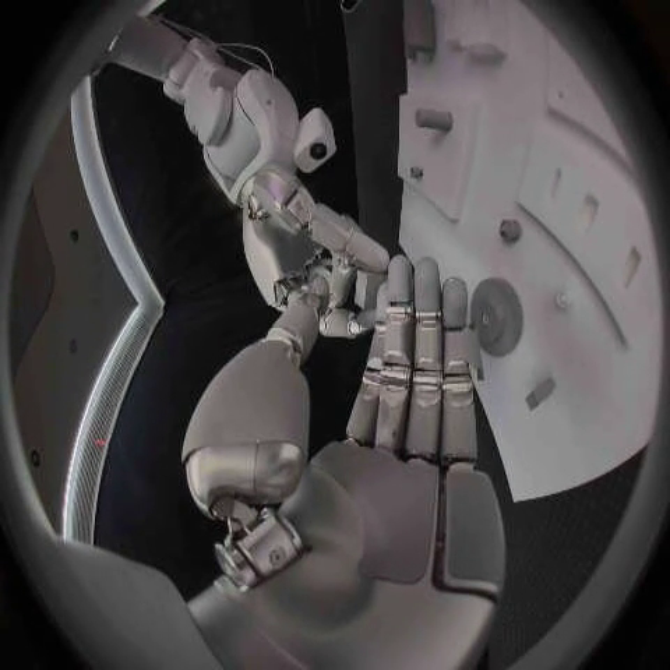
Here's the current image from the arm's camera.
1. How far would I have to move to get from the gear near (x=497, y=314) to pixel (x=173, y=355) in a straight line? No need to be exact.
167 centimetres
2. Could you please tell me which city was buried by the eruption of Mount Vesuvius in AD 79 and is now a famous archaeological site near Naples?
Pompeii
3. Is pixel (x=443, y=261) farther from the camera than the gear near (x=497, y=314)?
yes
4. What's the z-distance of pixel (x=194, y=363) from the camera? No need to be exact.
103 centimetres
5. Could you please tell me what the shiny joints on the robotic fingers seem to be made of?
The shiny finger joints seem to be made of metal.
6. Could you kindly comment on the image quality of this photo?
The image is muted in colour and a little soft, with dark, vignetted corners.
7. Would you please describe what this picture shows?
A wrist camera view shows a robotic hand with its fingers extended in the foreground, another robotic hand and arm beyond it, and a pale board with various parts attached on the right.
